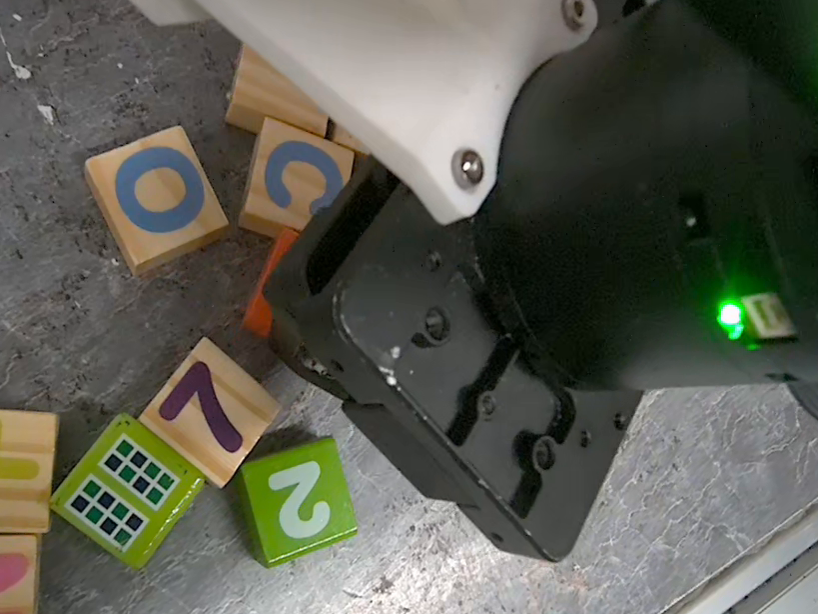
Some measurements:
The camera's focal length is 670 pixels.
- More than 6.1 cm wide: is that true of the plain wooden block at column 214, row 408? Return a boolean.
- false
